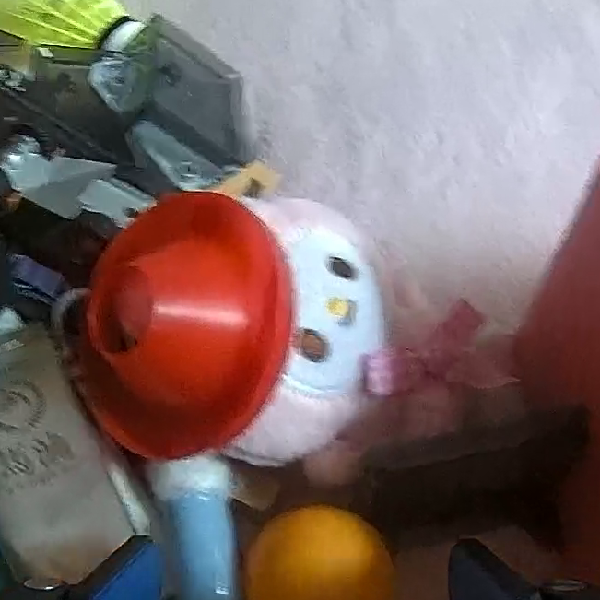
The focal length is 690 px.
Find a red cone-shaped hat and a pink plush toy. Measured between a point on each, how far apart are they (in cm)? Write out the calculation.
Red cone-shaped hat: at (188, 323), depth ≈ 15.7 cm
Pink plush toy: at (326, 336), depth ≈ 17.0 cm
Offset in the image plane ≈ 3.2 cm
Depth offset = 17.0 - 15.7 = 1.3 cm
Straight-line distance = √(offset in the image plane² + depth offset²) = √(3.2² + 1.3²) = 3.5 cm
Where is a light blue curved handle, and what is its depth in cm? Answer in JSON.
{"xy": [202, 558], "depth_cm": 17.0}
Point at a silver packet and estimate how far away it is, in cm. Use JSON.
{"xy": [41, 456], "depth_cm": 17.7}
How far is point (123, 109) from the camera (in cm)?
22.3
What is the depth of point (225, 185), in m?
0.233
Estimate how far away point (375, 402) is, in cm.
17.6
